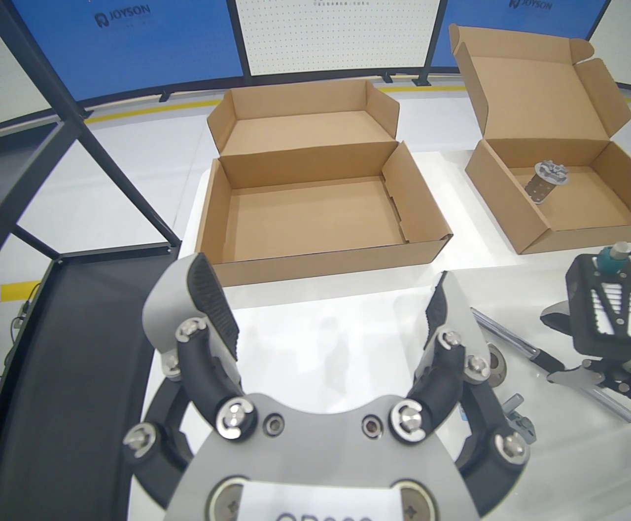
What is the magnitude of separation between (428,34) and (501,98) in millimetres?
1539

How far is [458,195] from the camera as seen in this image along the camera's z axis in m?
0.41

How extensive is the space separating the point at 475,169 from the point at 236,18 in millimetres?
1555

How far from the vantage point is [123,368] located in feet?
1.26

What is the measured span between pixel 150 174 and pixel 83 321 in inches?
33.01

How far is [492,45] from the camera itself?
0.42m

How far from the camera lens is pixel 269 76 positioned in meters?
1.45

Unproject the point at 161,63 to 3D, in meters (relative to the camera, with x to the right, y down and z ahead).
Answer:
(-0.842, -1.146, 1.289)

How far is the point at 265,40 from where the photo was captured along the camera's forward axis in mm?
1302

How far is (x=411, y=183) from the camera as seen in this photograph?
1.162ft

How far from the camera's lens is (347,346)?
11.32 inches

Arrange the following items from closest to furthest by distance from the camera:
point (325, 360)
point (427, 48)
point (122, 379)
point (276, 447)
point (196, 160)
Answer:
point (276, 447) → point (325, 360) → point (122, 379) → point (196, 160) → point (427, 48)

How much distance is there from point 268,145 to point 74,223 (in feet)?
3.36

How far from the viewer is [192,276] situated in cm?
9.3

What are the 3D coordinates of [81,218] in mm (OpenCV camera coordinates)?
(-931, -175, 930)

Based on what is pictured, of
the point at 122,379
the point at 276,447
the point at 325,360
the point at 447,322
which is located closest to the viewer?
the point at 276,447

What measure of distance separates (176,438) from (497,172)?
497 mm

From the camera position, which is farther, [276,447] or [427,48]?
[427,48]

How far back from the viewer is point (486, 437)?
2.52 inches

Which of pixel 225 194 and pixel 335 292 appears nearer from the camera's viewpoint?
pixel 335 292

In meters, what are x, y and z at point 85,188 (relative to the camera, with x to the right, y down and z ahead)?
(-1.013, -0.332, 1.024)

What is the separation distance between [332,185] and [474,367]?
15.42 inches
